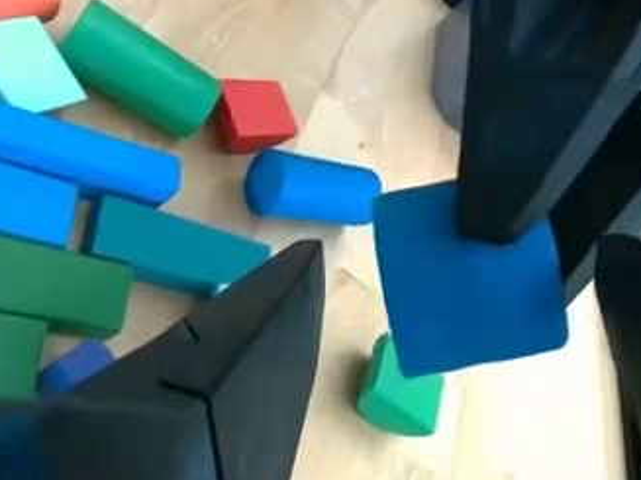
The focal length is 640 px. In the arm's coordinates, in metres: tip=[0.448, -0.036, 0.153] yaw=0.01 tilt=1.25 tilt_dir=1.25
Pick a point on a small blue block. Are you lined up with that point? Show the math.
Small blue block: at (55, 147)
Where the gripper would land if lowered straight down: (454, 262)
Error right in the image ≈ -0.047 m
Error up in the image ≈ 0.087 m
Image right, in the arm's axes = (cos(yaw), sin(yaw)) = (cos(0.01), sin(0.01)) = (1.000, 0.010)
Image up, in the arm's axes = (-sin(yaw), cos(yaw)) = (-0.010, 1.000)
Move = error right × image right + error up × image up = -0.047 × (1.000, 0.010) + 0.087 × (-0.010, 1.000) = (-0.048, 0.087) m
New position = tip + move = (0.448, -0.036) + (-0.048, 0.087) = (0.400, 0.051) m
Length of the move = √((-0.048)² + 0.087²) = 0.099 m
Lined up (within 0.02 m)? 0.099 ≥ 0.02, so no
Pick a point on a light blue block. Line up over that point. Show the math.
Light blue block: at (6, 59)
Where the gripper would land if lowered straight down: (454, 262)
Error right in the image ≈ -0.074 m
Error up in the image ≈ 0.112 m
Image right, in the arm's axes = (cos(yaw), sin(yaw)) = (cos(0.01), sin(0.01)) = (1.000, 0.010)
Image up, in the arm's axes = (-sin(yaw), cos(yaw)) = (-0.010, 1.000)
Move = error right × image right + error up × image up = -0.074 × (1.000, 0.010) + 0.112 × (-0.010, 1.000) = (-0.075, 0.111) m
New position = tip + move = (0.448, -0.036) + (-0.075, 0.111) = (0.373, 0.075) m
Length of the move = √((-0.075)² + 0.111²) = 0.134 m
Lined up before the move (within 0.02 m)? 0.134 ≥ 0.02, so no
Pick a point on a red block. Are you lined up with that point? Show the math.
Red block: at (255, 118)
Where the gripper would land if lowered straight down: (454, 262)
Error right in the image ≈ 0.021 m (as if seen from straight overhead; perspective puts the point's pixel left of the landing spot)
Error up in the image ≈ 0.148 m
Image right, in the arm's axes = (cos(yaw), sin(yaw)) = (cos(0.01), sin(0.01)) = (1.000, 0.010)
Image up, in the arm's axes = (-sin(yaw), cos(yaw)) = (-0.010, 1.000)
Move = error right × image right + error up × image up = 0.021 × (1.000, 0.010) + 0.148 × (-0.010, 1.000) = (0.020, 0.148) m
New position = tip + move = (0.448, -0.036) + (0.020, 0.148) = (0.468, 0.112) m
Length of the move = √(0.020² + 0.148²) = 0.149 m
Lined up (within 0.02 m)? 0.149 ≥ 0.02, so no
